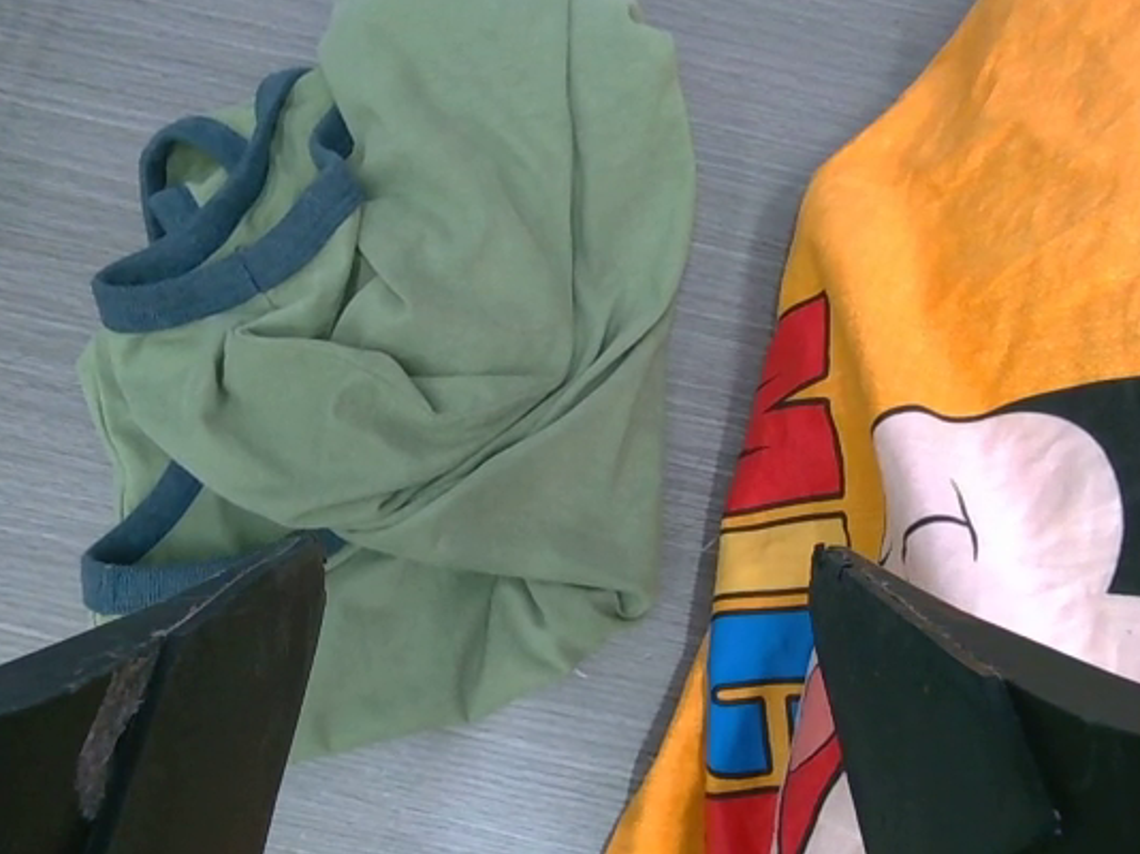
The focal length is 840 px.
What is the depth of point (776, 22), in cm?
38.3
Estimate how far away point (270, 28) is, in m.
0.37
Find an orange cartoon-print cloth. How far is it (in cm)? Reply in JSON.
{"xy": [1008, 400], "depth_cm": 22.9}
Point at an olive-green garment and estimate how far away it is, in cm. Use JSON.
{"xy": [387, 342], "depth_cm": 28.5}
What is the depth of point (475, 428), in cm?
29.3
